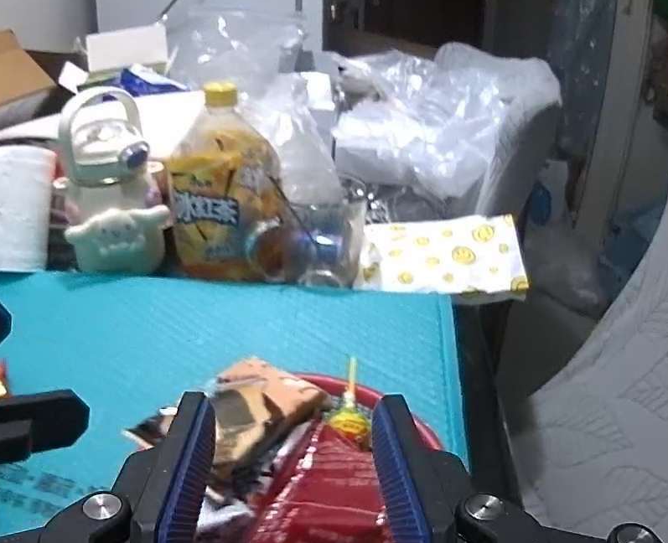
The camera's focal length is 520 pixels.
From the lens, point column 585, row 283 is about 1.71 meters away.
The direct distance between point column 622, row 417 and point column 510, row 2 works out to 3.41 meters.
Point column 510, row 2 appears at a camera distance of 3.07 meters.
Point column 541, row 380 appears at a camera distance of 1.46 meters.
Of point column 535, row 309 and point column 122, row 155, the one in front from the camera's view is point column 122, row 155.
